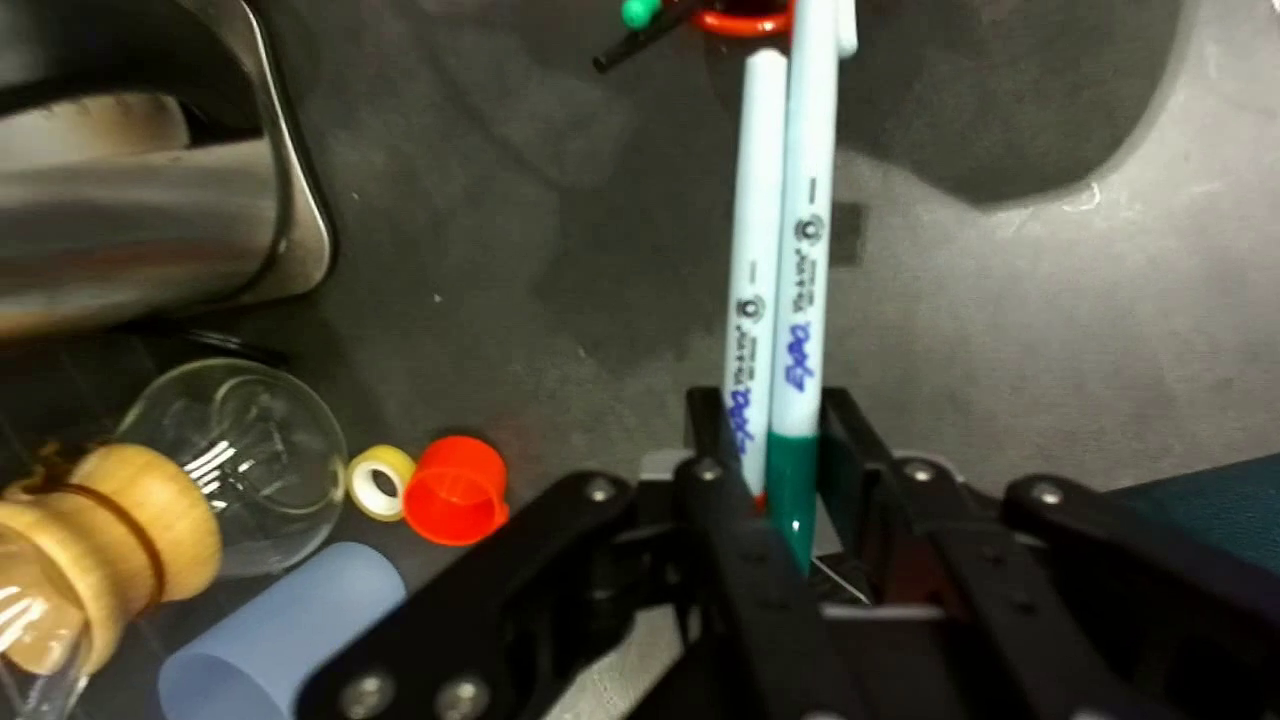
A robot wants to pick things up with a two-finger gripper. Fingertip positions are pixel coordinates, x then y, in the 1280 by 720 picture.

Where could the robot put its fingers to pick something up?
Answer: [[420, 431], [503, 516]]

